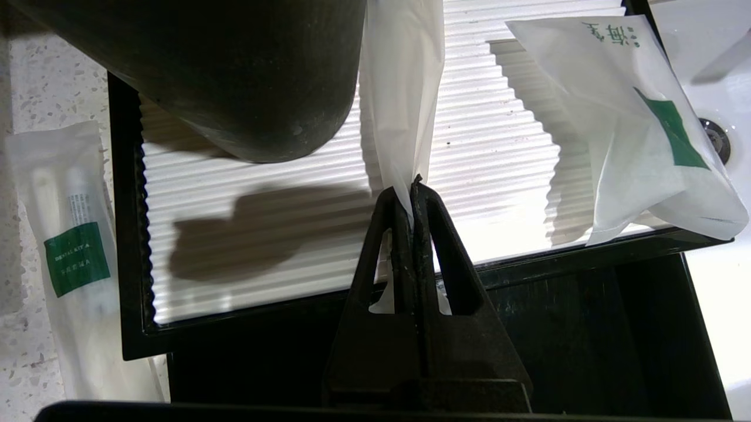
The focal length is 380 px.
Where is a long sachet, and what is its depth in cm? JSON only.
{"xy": [402, 88], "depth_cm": 12.7}
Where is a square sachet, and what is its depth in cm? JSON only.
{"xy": [633, 128], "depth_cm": 11.2}
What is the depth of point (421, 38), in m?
0.13
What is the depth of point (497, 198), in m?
0.14
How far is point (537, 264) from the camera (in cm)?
13.2
